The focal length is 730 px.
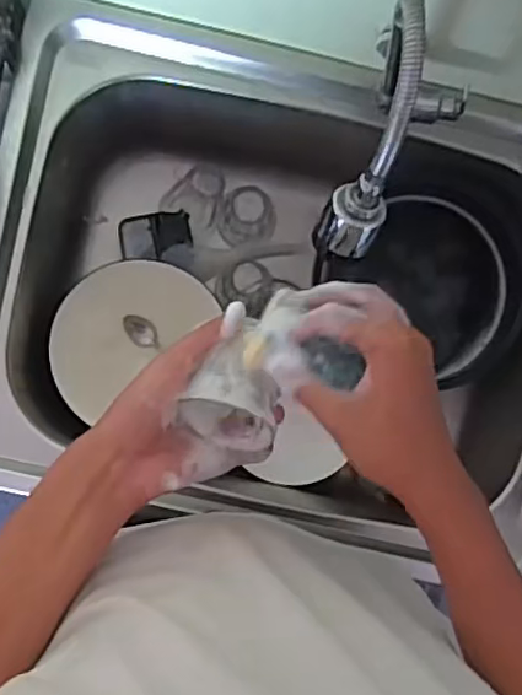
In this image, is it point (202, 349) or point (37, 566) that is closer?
point (37, 566)

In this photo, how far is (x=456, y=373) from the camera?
0.839m

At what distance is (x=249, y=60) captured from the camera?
0.772 metres

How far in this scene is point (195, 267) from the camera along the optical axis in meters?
0.927

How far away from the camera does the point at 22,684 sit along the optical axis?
369 millimetres

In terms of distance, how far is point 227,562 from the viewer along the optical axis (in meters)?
0.437

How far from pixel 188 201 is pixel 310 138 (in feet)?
0.533

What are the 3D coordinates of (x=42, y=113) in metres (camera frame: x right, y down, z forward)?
(-0.218, -0.228, 0.752)

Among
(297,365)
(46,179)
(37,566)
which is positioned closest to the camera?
(37,566)

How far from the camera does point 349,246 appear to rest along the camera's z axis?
22.35 inches

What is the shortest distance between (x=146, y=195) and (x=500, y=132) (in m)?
0.416

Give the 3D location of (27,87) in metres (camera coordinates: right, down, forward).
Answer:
(-0.231, -0.251, 0.748)

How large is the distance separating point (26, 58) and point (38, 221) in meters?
0.154

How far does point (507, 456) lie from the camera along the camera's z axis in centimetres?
77.8

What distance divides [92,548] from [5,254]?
380mm

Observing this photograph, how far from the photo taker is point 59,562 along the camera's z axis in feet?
1.445

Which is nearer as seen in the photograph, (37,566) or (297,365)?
(37,566)

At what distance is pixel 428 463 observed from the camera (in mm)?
454

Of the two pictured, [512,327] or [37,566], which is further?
[512,327]

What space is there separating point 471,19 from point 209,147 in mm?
374

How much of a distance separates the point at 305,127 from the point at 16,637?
674mm

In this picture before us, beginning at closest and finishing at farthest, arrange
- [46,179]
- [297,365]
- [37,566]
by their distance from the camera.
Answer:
[37,566], [297,365], [46,179]

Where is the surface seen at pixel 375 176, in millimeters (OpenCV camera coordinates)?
(78, -115, 528)
